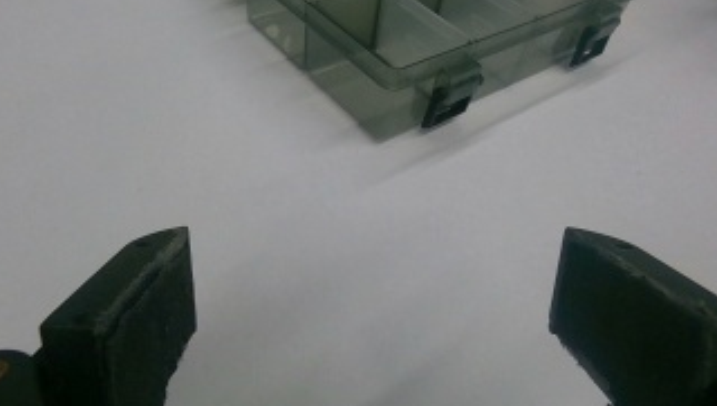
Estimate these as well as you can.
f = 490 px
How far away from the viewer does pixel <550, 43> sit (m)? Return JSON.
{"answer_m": 0.280}
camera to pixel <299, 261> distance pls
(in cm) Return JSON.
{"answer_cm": 19.3}
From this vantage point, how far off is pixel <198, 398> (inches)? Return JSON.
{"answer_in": 6.0}
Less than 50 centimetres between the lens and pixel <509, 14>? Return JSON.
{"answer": true}
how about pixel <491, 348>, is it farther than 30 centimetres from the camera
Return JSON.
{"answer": false}
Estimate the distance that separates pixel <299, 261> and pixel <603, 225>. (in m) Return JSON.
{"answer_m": 0.140}
